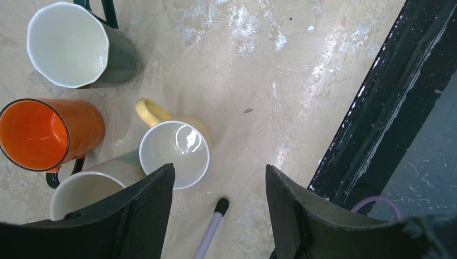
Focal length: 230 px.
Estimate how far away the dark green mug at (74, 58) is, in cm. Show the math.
Physical size ≈ 8.3 cm
Endpoints: (57, 85), (101, 19)
Apparent size = √((101 − 57)² + (85 − 19)²) = 79 px
Depth = focal length × physical size / apparent size = 230 × 8.3 / 79 = 24.2 cm
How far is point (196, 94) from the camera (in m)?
0.35
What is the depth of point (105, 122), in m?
0.36
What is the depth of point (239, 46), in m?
0.34
